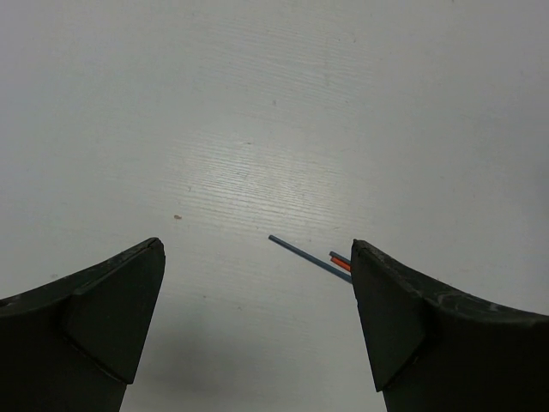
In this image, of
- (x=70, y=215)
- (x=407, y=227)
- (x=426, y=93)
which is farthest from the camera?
(x=426, y=93)

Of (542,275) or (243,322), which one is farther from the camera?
(542,275)

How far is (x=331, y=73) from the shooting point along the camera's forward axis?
363 millimetres

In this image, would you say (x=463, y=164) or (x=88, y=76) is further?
(x=463, y=164)

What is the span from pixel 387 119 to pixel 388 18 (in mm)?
123

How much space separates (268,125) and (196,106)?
0.07 meters

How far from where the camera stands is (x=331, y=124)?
355 millimetres

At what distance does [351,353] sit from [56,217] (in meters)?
0.31

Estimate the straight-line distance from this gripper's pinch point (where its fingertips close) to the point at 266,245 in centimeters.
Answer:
18.1

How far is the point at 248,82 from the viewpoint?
1.147 ft

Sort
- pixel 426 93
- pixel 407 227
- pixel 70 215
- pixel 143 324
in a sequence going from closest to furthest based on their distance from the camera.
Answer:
pixel 143 324
pixel 70 215
pixel 407 227
pixel 426 93

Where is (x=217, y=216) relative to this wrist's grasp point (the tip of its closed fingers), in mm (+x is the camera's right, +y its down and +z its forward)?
(-44, -10, 178)

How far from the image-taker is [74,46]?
1.088 feet

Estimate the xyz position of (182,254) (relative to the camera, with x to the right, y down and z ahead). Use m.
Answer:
(-0.081, 0.043, 0.318)

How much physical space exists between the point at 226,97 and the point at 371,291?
279 millimetres

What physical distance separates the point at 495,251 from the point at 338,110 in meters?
0.23

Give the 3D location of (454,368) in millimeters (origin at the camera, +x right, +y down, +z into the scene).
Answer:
(37, 32, 66)

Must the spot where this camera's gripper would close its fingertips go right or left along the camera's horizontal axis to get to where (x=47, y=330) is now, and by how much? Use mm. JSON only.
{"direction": "left", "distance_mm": 43}

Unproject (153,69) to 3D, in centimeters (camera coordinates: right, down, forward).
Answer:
(-11.6, -14.1, 33.9)

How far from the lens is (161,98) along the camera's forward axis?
1.101ft

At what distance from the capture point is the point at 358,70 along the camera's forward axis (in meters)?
0.37

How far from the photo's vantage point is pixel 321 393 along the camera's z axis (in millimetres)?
317

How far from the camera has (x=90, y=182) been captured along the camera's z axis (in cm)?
31.6

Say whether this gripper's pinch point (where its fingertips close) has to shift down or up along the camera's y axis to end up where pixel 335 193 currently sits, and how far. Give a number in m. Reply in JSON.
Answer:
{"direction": "up", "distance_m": 0.033}

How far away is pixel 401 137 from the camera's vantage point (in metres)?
0.36

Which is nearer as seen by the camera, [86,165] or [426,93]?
[86,165]

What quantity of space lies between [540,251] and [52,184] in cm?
51.0
